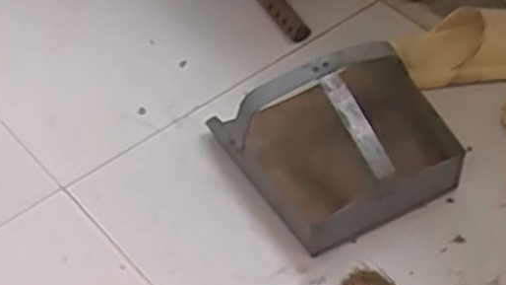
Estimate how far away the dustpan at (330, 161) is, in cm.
96.1
